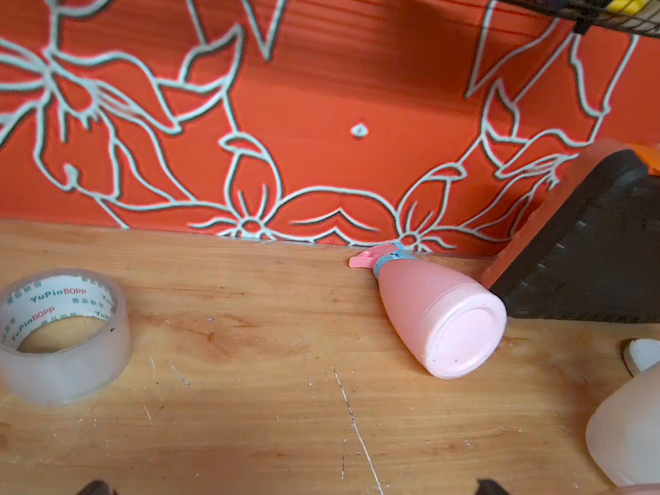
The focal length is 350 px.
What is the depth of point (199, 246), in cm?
42.1
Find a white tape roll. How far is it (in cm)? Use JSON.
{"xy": [60, 377], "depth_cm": 24.3}
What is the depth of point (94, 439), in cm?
24.4
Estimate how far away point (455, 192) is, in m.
0.483
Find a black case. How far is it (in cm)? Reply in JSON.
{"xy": [624, 238], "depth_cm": 33.0}
